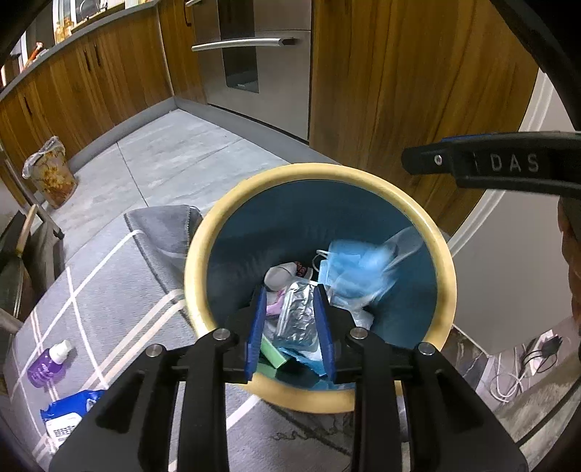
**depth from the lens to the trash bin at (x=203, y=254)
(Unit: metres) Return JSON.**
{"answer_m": 0.194}

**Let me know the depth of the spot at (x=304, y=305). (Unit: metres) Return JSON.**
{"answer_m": 0.286}

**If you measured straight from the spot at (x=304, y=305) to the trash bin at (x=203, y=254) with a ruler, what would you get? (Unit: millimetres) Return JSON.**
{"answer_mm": 154}

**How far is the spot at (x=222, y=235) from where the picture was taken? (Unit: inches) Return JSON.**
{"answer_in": 8.7}

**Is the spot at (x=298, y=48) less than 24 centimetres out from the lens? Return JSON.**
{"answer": false}

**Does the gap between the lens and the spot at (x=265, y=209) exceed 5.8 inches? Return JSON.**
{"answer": true}

